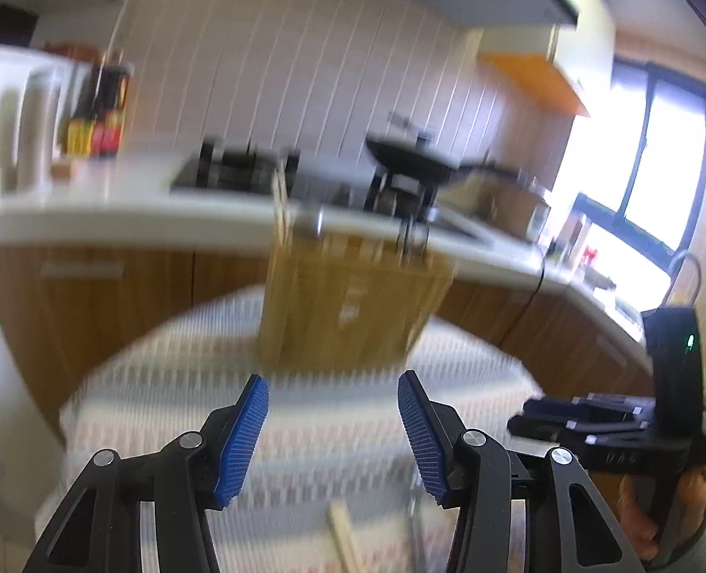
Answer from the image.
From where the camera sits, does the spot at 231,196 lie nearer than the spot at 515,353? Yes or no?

Yes

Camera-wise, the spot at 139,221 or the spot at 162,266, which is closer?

The spot at 139,221

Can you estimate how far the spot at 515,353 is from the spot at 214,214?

992 mm

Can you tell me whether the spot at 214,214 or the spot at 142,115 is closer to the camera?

The spot at 214,214

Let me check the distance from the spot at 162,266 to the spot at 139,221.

74 mm

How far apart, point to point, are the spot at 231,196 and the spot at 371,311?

293 mm

